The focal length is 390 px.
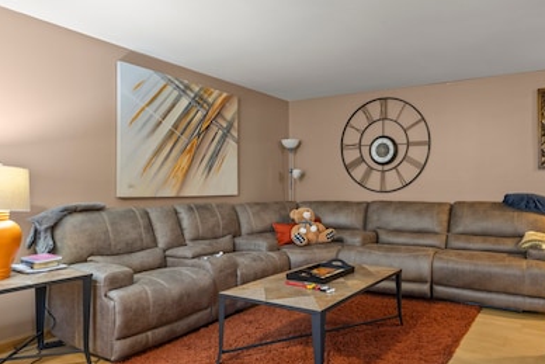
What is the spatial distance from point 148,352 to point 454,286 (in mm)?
2475

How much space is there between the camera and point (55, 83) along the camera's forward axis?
319cm

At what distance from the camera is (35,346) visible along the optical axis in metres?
2.89

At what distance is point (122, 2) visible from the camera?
8.79 feet

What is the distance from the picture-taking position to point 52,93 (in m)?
3.18

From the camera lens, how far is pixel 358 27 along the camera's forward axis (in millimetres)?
2871

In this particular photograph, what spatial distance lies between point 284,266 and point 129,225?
1.40m

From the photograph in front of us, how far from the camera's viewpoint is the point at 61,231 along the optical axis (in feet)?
9.69

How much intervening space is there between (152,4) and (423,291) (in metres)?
3.14

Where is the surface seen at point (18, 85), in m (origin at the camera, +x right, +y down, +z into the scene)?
(-1.72, -0.68, 3.01)

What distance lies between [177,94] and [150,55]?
419mm

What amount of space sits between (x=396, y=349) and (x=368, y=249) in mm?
1459

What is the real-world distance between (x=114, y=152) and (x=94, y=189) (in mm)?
349

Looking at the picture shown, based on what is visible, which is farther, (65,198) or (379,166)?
(379,166)

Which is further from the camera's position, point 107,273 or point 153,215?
point 153,215

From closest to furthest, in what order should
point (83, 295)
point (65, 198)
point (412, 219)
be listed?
1. point (83, 295)
2. point (65, 198)
3. point (412, 219)

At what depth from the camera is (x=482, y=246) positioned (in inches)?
139

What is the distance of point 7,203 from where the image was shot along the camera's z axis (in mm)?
2356

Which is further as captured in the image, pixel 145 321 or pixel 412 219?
pixel 412 219

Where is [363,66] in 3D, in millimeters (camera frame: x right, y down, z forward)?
(946, -1184, 3839)

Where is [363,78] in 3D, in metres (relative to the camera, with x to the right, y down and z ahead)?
(1.05, -1.18, 4.25)

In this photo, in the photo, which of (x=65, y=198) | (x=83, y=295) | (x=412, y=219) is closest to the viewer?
(x=83, y=295)

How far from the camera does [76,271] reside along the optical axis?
2561 millimetres
